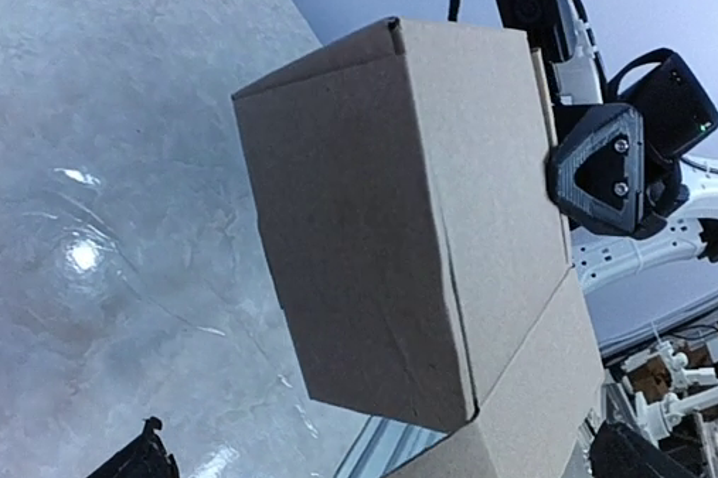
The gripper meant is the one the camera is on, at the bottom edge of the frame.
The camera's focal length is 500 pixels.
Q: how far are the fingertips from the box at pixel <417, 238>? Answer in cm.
5.1cm
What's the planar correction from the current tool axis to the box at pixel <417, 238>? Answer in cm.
0.9cm right; 3.1cm up
